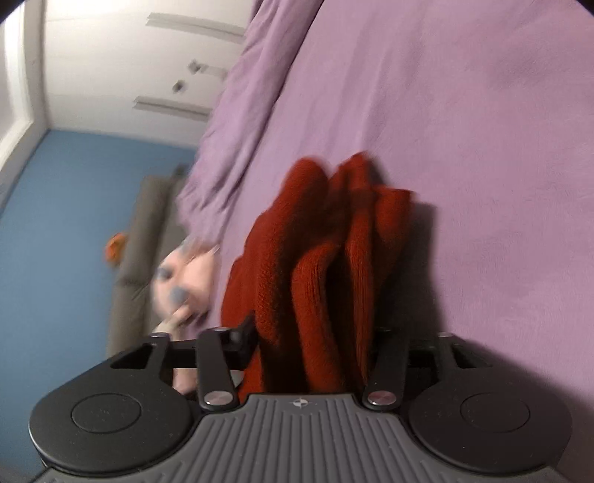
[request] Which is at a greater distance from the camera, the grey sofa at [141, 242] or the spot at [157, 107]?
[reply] The spot at [157, 107]
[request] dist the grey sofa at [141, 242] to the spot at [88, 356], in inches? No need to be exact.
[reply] About 37 inches
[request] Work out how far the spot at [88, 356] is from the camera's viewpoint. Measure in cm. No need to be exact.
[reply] About 140 centimeters
